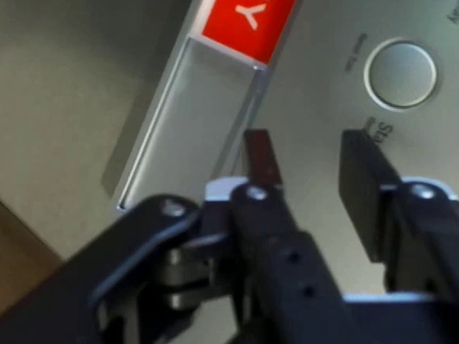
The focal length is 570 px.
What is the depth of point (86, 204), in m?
0.292
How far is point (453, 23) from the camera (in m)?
0.183
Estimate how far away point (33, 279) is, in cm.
31.8
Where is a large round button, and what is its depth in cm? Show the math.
Position in the image: (400, 67)
Endpoints: (370, 90), (431, 60)
Size in the image = √((431 - 370)² + (90 - 60)²) = 68 px
Actual size ≈ 2.2 cm
Depth = focal length × actual size / size in the image = 570 × 2.2 / 68 = 18.4 cm
